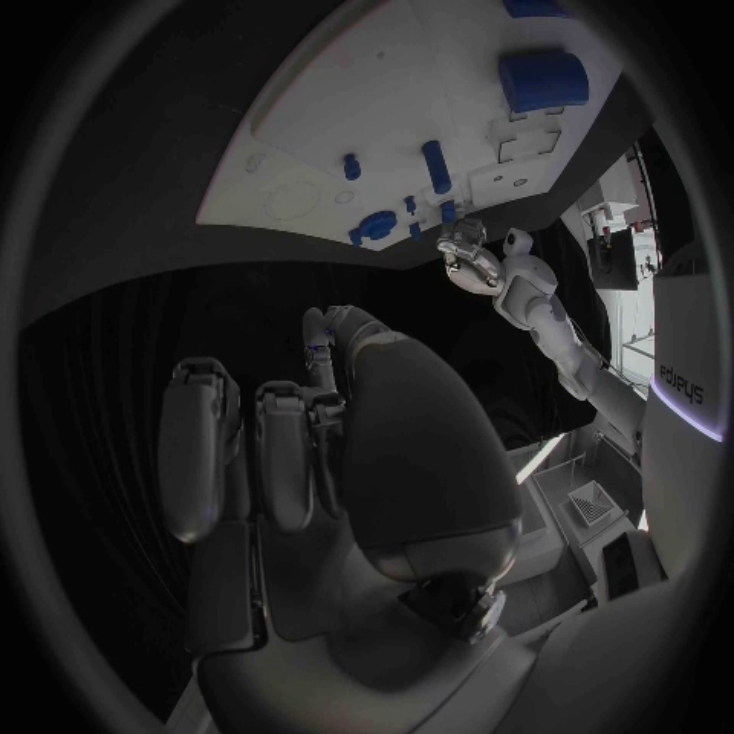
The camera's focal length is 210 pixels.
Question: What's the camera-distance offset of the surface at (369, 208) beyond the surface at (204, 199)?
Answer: It's 122 millimetres deeper.

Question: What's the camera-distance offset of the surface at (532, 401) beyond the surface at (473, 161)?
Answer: It's 834 millimetres deeper.

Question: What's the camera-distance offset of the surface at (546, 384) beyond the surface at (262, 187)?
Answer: It's 807 millimetres deeper.

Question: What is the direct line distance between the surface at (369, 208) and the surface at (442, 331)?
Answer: Somewhere around 871 millimetres.

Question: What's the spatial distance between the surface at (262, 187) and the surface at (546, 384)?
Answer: Around 1488 millimetres.

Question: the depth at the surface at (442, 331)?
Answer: Estimated at 1021 millimetres.

